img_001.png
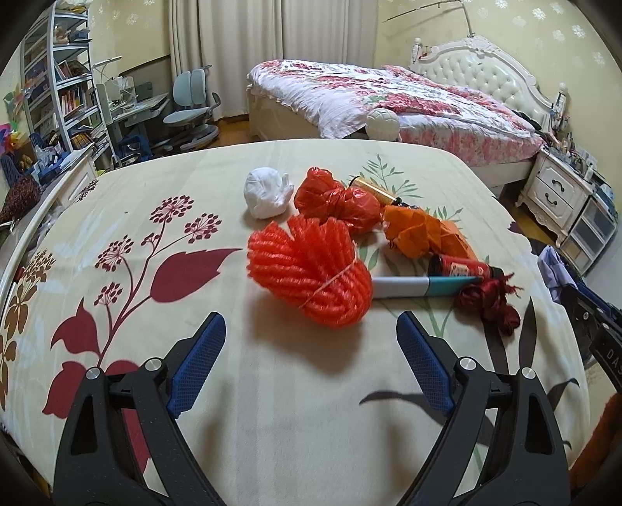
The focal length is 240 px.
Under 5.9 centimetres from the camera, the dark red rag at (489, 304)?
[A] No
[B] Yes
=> [A] No
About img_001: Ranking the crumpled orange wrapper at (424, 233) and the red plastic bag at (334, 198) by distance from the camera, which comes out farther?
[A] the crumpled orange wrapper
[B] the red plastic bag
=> [B] the red plastic bag
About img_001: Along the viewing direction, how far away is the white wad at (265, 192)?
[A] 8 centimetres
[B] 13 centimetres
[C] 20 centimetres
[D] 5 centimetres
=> [C] 20 centimetres
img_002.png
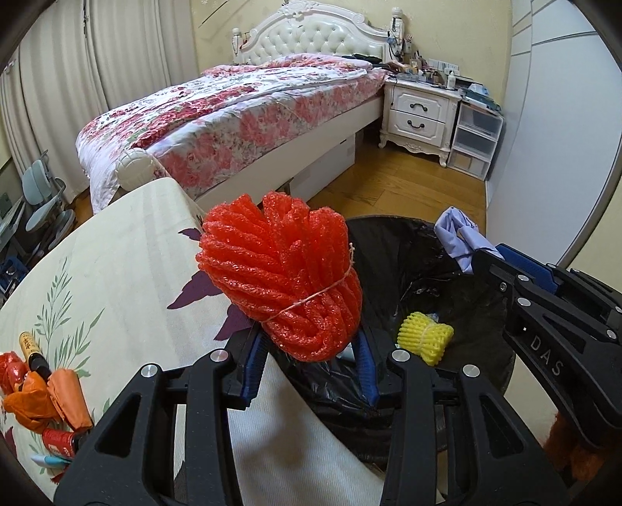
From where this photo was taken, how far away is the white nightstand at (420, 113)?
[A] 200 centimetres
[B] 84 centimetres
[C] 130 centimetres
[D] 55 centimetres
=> [C] 130 centimetres
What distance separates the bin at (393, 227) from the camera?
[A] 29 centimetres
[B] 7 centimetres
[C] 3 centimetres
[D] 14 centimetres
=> [A] 29 centimetres
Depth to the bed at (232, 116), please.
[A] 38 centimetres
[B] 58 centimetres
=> [B] 58 centimetres
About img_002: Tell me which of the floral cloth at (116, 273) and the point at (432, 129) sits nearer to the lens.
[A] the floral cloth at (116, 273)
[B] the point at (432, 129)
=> [A] the floral cloth at (116, 273)
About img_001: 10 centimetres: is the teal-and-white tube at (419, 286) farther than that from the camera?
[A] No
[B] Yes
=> [B] Yes
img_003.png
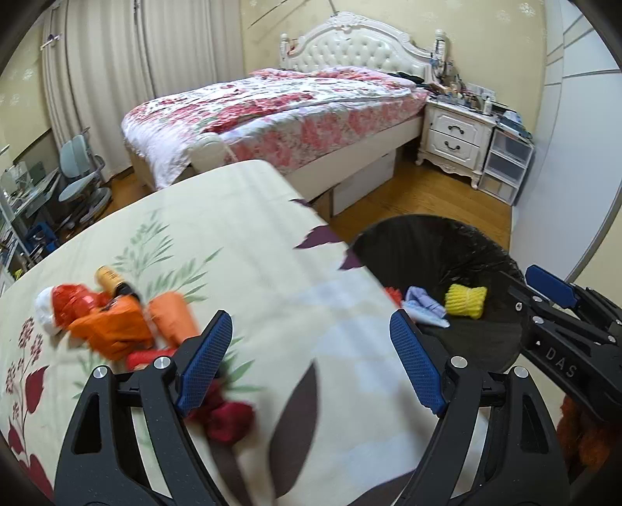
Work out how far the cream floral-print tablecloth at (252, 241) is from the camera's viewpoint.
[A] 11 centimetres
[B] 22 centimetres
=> [B] 22 centimetres
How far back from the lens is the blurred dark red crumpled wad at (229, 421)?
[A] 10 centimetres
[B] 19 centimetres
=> [A] 10 centimetres
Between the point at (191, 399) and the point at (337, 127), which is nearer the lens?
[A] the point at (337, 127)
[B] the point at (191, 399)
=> [B] the point at (191, 399)
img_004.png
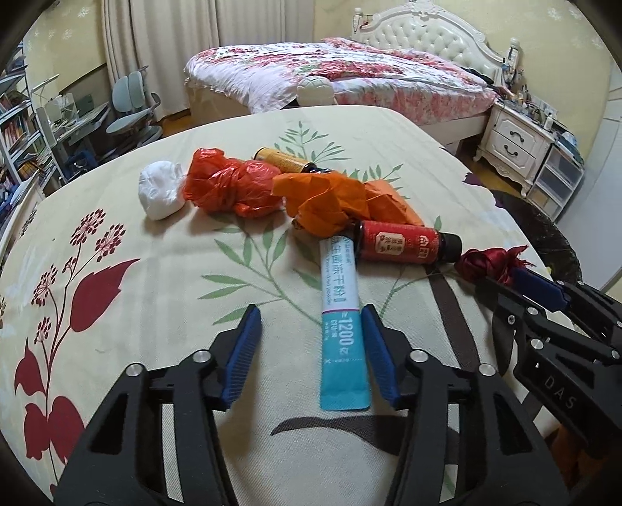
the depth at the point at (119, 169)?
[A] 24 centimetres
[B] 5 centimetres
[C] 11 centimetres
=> [A] 24 centimetres
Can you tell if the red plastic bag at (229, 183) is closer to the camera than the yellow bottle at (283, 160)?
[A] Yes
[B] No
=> [A] Yes
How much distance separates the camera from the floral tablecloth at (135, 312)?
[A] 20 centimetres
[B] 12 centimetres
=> [B] 12 centimetres
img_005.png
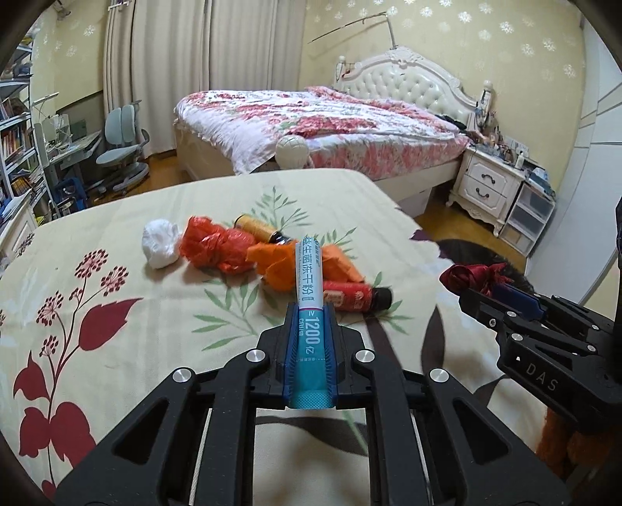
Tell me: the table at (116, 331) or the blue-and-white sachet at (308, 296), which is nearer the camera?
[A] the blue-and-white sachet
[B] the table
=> [A] the blue-and-white sachet
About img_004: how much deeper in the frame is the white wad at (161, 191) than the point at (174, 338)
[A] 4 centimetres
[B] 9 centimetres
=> [A] 4 centimetres
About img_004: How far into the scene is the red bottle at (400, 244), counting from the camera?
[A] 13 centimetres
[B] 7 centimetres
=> [A] 13 centimetres
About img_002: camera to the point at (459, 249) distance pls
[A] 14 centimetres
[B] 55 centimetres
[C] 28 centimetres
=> [A] 14 centimetres
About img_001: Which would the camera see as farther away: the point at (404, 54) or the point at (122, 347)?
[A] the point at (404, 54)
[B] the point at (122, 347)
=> [A] the point at (404, 54)
